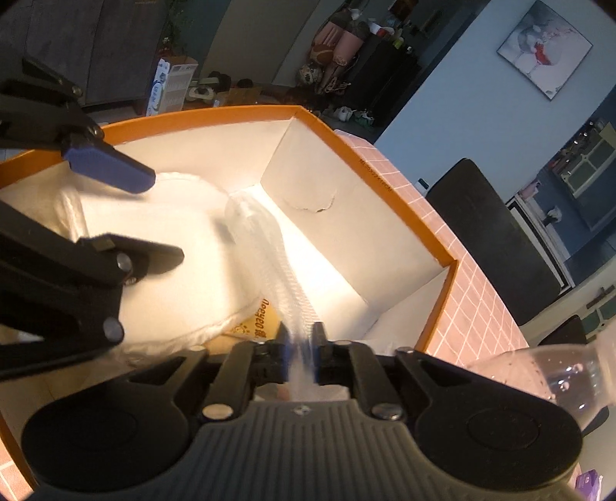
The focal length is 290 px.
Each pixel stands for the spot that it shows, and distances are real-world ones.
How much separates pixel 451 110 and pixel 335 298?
176.9cm

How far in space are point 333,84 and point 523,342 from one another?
104.69 inches

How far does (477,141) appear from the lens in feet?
4.683

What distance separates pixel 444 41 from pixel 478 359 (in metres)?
4.176

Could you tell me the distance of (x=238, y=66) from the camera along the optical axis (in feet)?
6.081

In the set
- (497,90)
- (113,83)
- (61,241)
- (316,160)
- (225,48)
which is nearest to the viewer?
(61,241)

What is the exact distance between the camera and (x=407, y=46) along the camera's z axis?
2.495 metres

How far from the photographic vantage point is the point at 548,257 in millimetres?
1368

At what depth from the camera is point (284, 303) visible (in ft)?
0.442

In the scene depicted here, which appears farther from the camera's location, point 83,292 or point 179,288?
point 179,288

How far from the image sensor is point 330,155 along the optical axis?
0.260 m

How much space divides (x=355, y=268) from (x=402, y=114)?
182.0cm

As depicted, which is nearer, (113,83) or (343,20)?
(113,83)

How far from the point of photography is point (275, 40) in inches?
72.13

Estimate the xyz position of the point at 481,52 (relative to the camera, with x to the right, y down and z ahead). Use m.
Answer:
(1.069, -1.261, 1.158)

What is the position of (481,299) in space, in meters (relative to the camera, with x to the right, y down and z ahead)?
(0.338, 0.076, 0.474)

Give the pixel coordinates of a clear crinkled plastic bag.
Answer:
(266,246)

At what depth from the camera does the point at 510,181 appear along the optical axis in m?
1.377
